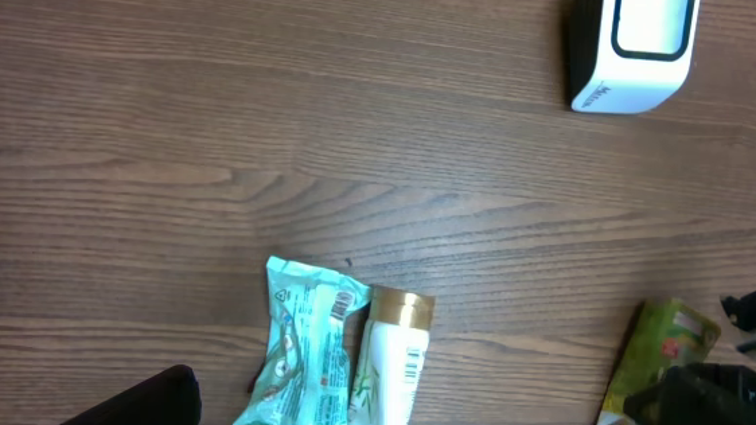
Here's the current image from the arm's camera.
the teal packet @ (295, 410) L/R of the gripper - left
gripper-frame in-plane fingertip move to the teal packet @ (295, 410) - left: 88 mm and down: 171 mm
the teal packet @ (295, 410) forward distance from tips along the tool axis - 148 mm
